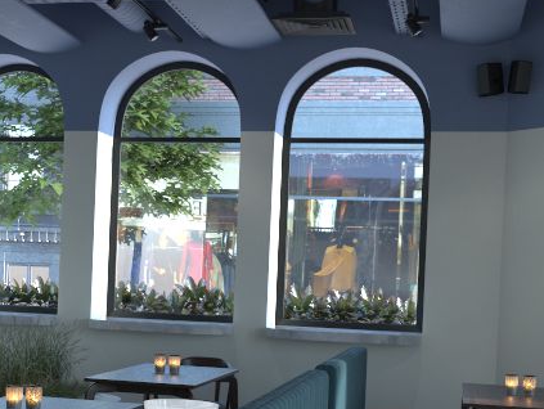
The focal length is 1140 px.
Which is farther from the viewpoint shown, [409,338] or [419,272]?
[419,272]

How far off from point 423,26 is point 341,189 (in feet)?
5.11

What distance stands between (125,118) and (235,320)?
7.36ft

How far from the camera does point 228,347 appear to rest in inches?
389

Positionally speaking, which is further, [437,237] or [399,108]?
[399,108]

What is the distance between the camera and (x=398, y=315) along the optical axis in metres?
10.2

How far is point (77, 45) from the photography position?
10233 millimetres

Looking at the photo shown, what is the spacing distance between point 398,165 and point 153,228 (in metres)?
2.27

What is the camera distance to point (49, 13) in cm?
1034

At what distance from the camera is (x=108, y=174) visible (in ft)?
34.6

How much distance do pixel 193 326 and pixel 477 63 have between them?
317cm

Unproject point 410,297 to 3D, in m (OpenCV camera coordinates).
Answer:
(1.20, 0.82, 10.16)

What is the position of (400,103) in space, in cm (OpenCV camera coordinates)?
(110, -87, 1030)

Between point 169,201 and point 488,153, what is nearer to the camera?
point 488,153

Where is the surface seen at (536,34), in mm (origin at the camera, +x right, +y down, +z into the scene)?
(2060, -1327, 9494)

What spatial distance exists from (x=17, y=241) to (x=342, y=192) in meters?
3.11

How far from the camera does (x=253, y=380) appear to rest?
32.2ft

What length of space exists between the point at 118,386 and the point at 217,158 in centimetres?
391

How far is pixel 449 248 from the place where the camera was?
965 cm

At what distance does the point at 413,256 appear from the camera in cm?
1018

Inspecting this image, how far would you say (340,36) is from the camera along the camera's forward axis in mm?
9917
